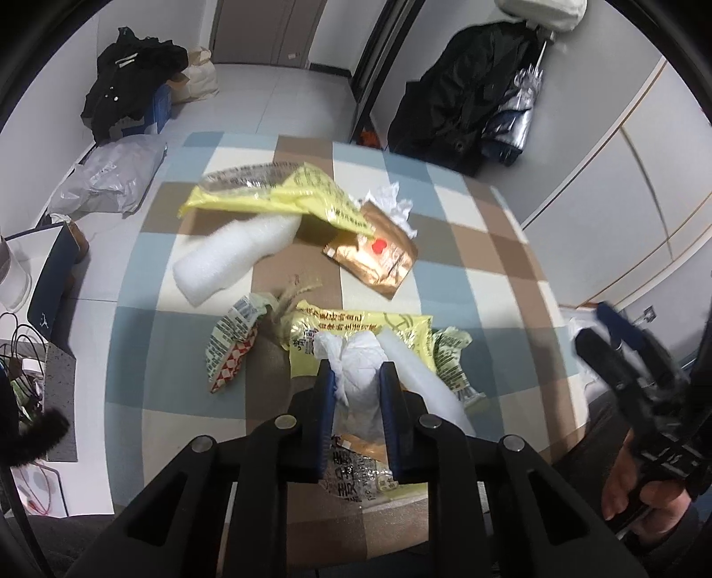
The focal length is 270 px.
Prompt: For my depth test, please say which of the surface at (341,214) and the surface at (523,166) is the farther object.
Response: the surface at (523,166)

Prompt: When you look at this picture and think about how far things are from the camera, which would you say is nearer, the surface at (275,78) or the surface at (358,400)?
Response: the surface at (358,400)

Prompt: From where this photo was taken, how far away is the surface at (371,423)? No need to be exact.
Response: 12 cm

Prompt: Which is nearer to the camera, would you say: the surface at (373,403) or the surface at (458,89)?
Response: the surface at (373,403)

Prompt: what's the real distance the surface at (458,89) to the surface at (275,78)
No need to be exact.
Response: 170 cm

